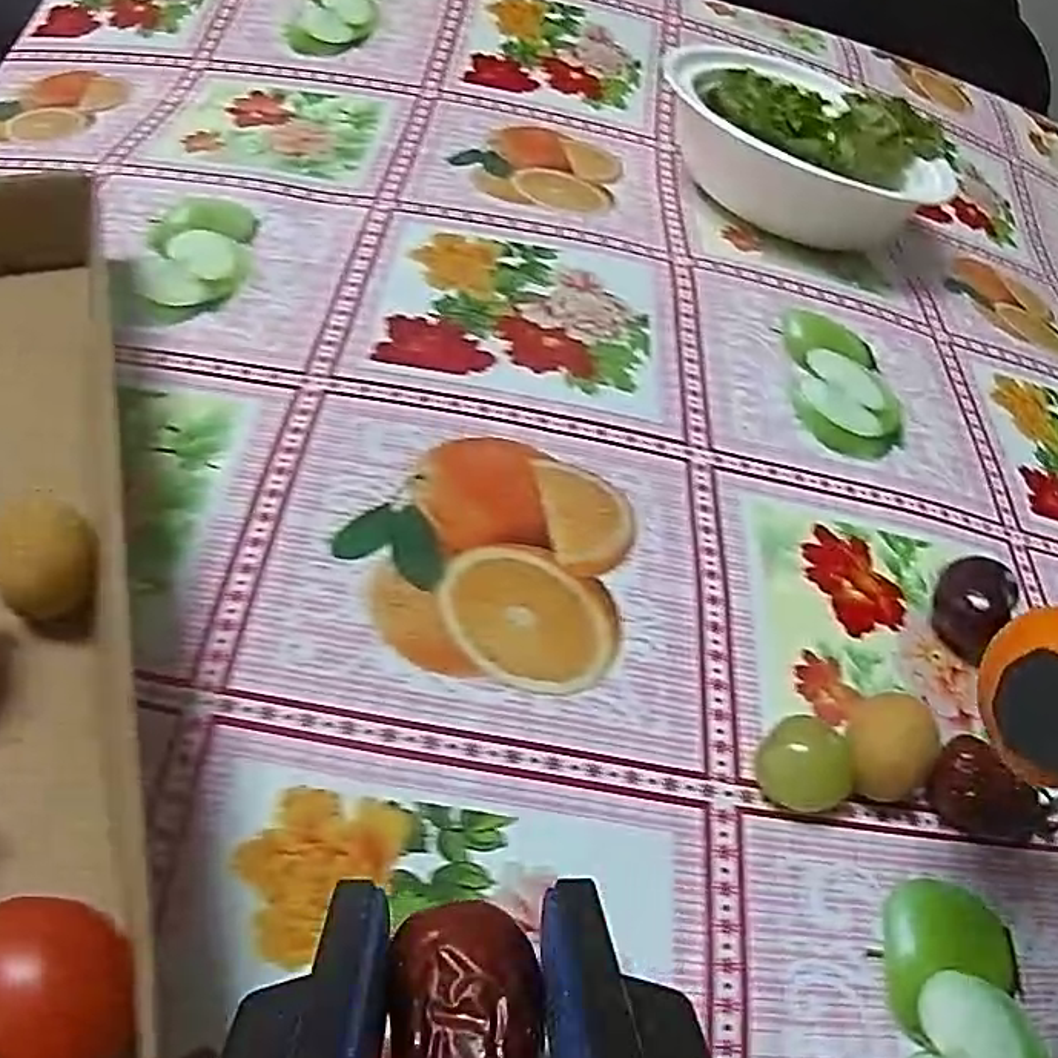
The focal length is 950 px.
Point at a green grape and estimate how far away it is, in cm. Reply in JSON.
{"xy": [805, 765], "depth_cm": 20.7}
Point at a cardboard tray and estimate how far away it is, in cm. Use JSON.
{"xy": [102, 524], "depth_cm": 19.9}
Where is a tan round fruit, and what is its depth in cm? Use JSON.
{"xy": [894, 727], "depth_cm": 20.9}
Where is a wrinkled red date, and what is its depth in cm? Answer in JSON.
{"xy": [464, 1018], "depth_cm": 10.7}
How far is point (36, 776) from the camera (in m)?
0.189
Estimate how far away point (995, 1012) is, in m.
0.189
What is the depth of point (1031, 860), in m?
0.216
